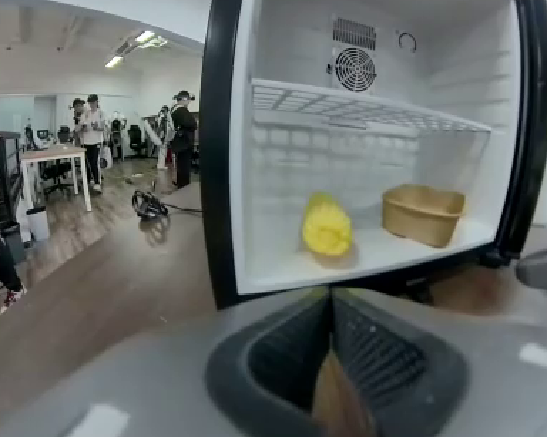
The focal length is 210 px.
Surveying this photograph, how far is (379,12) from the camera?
258 millimetres

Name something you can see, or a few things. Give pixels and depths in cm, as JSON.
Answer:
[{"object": "yellow corn cob", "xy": [325, 227], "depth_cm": 19.3}, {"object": "tan tray", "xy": [422, 215], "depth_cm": 22.0}]

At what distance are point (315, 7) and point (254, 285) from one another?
1.410 ft

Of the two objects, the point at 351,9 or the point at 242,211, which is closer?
the point at 242,211

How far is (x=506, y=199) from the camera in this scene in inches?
8.24

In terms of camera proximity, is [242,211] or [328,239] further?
[328,239]

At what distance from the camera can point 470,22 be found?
0.558ft

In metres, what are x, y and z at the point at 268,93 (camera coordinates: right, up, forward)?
(-0.009, 0.121, 0.190)

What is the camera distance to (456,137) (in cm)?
27.4

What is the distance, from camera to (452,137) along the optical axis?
283 millimetres

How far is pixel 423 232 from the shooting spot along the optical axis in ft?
0.744

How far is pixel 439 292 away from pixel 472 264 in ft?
0.386

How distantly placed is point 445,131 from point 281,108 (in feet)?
1.024

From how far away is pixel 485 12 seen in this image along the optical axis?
136 millimetres

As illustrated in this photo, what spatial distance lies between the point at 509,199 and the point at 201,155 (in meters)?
0.410

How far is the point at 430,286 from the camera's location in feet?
0.775

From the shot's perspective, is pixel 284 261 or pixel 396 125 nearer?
pixel 284 261

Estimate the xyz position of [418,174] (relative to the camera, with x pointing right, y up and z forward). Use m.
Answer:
(0.309, 0.089, 0.387)
